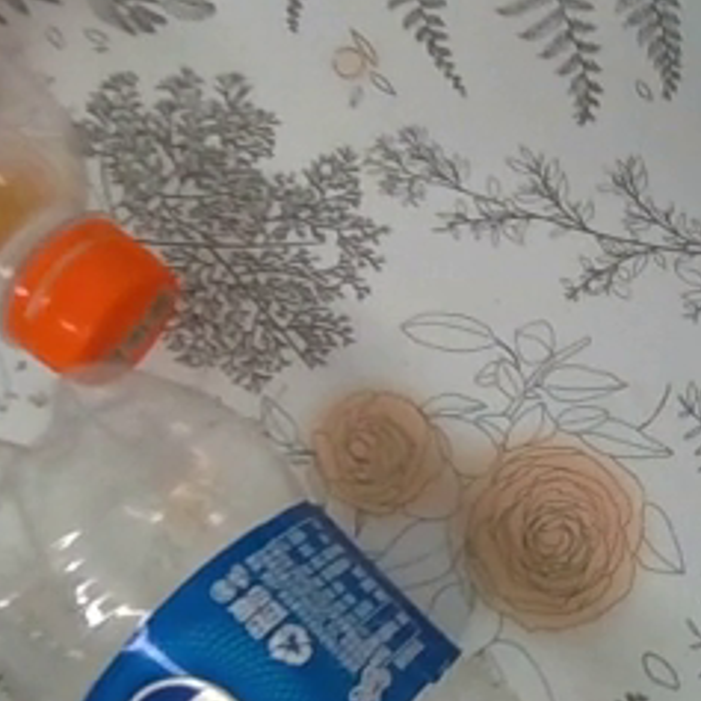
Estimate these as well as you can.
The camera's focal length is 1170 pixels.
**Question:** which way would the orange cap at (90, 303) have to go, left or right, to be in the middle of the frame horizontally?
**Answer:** right

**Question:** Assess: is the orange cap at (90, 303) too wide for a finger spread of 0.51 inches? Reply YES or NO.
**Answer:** YES

